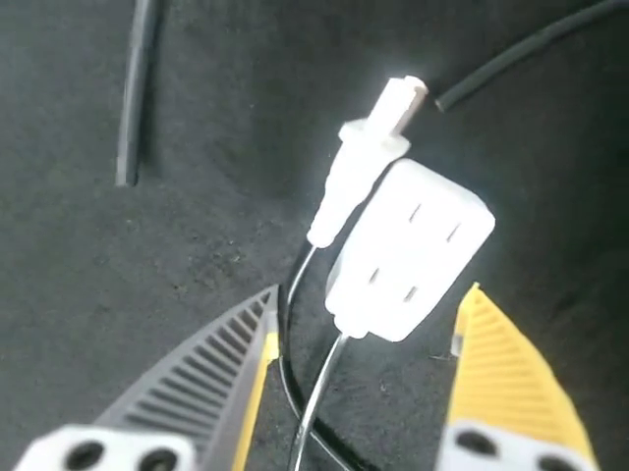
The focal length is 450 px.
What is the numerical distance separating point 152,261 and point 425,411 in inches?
4.47

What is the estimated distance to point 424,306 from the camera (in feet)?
0.417

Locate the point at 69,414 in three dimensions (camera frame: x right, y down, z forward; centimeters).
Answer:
(-9.1, 7.1, 17.3)

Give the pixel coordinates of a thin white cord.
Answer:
(311, 410)

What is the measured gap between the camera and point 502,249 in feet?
0.462

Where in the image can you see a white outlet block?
(407, 249)

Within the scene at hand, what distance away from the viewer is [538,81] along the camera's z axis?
0.120m

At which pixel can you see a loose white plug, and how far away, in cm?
(359,173), 11.9 cm

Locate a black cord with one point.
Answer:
(286, 343)

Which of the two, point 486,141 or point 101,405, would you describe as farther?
point 101,405

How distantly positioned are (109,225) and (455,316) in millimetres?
116

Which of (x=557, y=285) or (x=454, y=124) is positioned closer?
(x=454, y=124)

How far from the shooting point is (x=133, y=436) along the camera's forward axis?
0.074 meters

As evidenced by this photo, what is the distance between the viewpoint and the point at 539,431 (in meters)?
0.077

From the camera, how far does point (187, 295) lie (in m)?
0.150

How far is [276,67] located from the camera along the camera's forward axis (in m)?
0.120

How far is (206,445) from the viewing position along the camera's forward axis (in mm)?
77

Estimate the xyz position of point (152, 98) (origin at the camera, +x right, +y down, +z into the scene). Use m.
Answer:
(-0.042, -0.036, 0.124)

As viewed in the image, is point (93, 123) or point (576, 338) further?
point (576, 338)

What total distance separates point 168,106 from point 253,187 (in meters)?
0.032

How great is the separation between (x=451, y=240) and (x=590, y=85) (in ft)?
0.187
